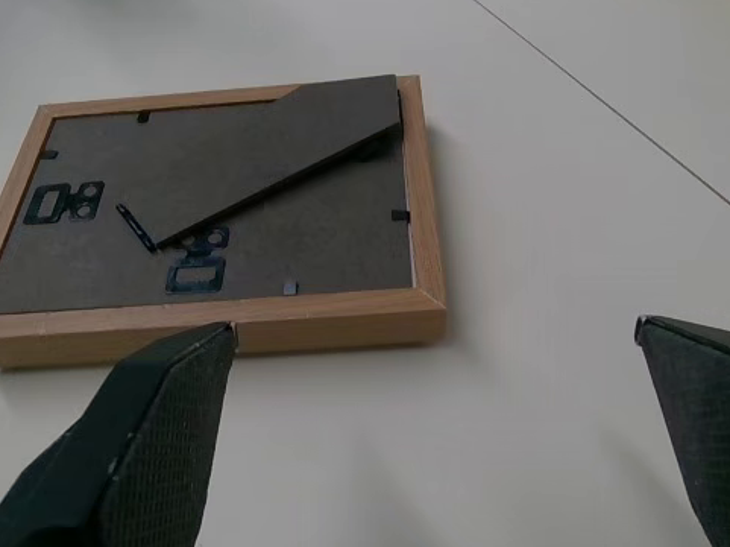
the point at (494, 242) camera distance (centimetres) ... 22.6
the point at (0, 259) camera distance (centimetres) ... 21.0
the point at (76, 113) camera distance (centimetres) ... 25.2
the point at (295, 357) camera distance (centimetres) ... 20.4
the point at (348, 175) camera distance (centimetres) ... 22.0
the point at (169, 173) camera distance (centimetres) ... 22.4
